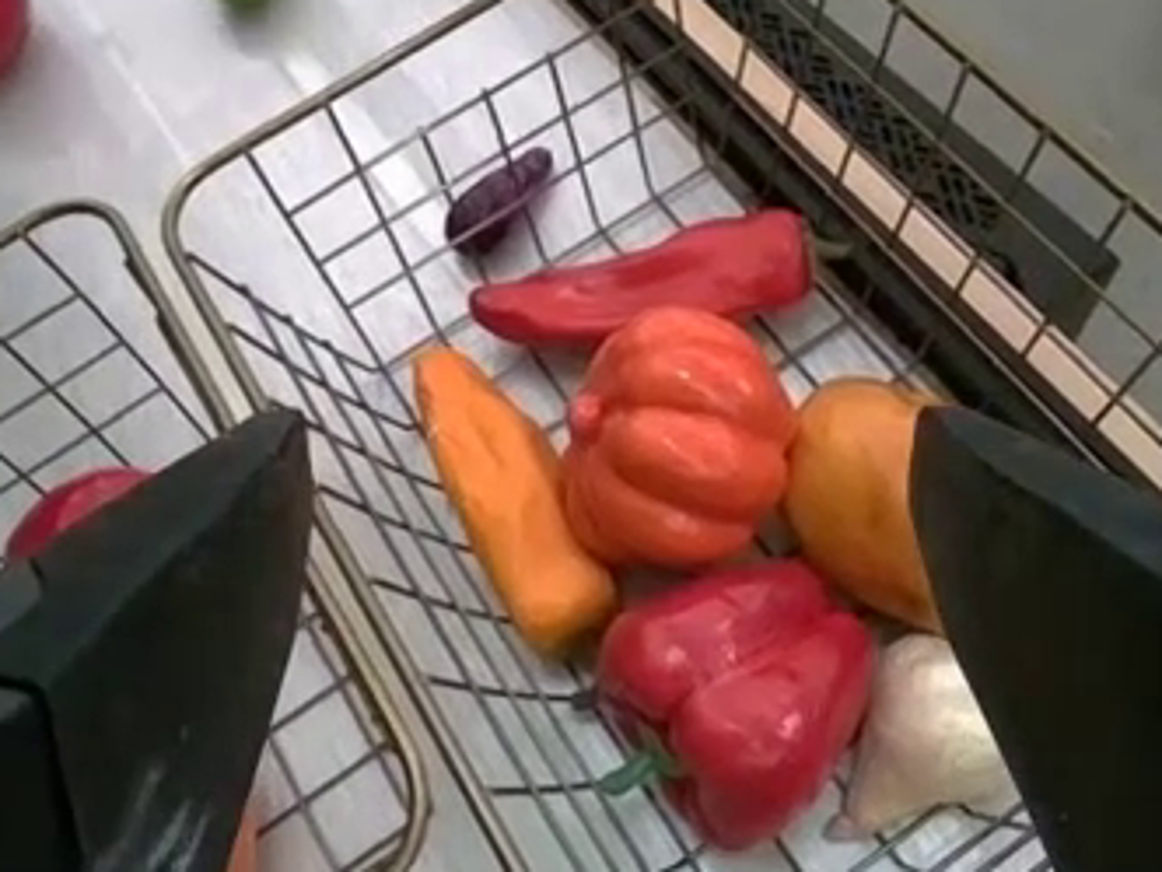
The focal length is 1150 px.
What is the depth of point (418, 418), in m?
0.434
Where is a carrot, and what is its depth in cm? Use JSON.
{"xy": [488, 443], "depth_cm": 39.3}
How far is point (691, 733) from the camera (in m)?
0.308
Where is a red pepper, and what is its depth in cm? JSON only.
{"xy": [740, 660], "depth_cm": 31.5}
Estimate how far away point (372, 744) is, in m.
0.378
